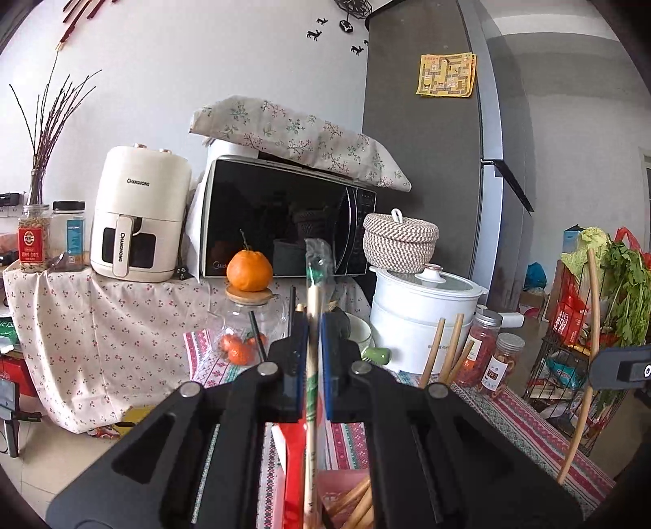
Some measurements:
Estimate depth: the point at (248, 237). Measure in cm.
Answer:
~51.4 centimeters
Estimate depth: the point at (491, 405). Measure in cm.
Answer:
~30.1 centimeters
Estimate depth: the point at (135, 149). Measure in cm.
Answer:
~39.3 centimeters
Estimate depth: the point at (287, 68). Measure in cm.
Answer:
~77.8 centimeters
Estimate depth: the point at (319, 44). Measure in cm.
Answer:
~82.0 centimeters
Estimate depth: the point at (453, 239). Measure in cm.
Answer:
~65.5 centimeters
